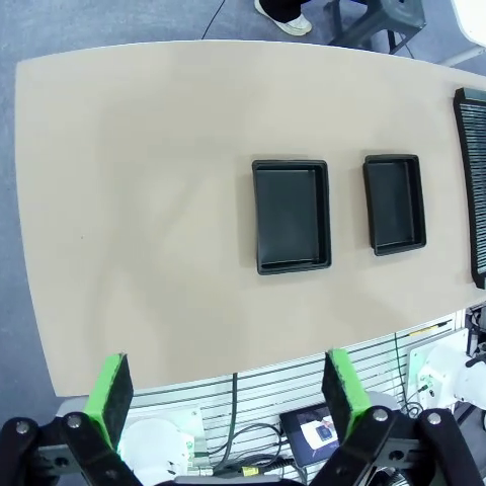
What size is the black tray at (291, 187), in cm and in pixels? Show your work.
True size ≈ 18.8 cm
Edge pixels: (289, 161), (295, 270)
Apparent size = √((295 − 289)² + (270 − 161)²) = 109 px
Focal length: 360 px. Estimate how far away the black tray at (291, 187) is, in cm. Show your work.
Distance = focal length × true size / apparent size = 360 × 18.8 / 109 = 62.1 cm
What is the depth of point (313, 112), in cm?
62.8
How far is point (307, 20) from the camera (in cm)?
144.6
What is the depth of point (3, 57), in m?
1.203
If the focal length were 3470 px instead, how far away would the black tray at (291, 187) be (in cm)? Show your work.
Distance = focal length × true size / apparent size = 3470 × 18.8 / 109 = 598.5 cm
